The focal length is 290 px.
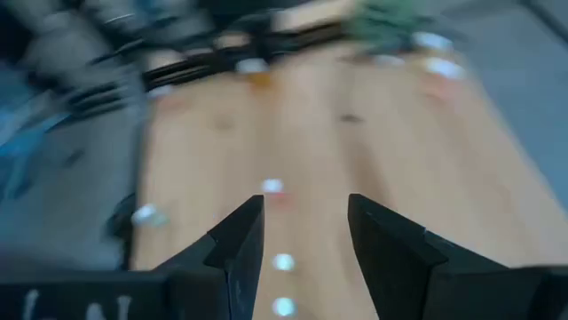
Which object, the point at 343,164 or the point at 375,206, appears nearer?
the point at 375,206

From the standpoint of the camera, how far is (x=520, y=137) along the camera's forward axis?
4.382 feet

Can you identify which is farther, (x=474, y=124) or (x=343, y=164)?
(x=343, y=164)

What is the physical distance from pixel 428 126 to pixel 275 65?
19.15 inches

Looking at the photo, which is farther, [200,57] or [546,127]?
[546,127]

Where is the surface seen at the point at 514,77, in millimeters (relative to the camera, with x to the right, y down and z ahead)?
(1232, -434, 1489)

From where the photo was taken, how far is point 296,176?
622 millimetres

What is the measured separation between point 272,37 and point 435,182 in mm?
590

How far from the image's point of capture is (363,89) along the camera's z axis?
506mm

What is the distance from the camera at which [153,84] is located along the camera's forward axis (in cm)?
85.4

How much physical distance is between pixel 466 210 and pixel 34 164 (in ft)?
8.35

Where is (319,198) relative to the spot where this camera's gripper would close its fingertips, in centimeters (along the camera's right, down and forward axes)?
(6.6, 6.2, 47.7)

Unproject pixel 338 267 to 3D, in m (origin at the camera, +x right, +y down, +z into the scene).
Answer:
(0.102, 0.195, 0.515)

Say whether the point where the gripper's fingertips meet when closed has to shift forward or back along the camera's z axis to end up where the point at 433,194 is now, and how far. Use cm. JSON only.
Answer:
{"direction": "forward", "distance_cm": 28.2}

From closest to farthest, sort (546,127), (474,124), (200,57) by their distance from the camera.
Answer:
(474,124) < (200,57) < (546,127)

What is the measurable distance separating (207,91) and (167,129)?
0.508 feet

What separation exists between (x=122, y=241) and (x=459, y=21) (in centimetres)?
212.3

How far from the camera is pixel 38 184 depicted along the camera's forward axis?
1862 mm

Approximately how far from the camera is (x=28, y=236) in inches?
66.09

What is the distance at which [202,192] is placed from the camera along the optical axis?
65.2 cm

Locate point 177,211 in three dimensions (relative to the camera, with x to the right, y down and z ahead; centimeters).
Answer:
(-23.9, 11.7, 64.2)

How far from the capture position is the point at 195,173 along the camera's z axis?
68.1 centimetres

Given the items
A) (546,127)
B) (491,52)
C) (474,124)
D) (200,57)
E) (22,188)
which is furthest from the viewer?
(22,188)

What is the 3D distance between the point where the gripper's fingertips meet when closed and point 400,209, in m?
0.33

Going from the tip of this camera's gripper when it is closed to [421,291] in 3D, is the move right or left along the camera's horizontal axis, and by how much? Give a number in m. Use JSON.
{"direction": "right", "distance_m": 0.020}

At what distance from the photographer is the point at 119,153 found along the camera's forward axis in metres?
1.83

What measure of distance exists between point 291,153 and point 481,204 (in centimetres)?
37.9
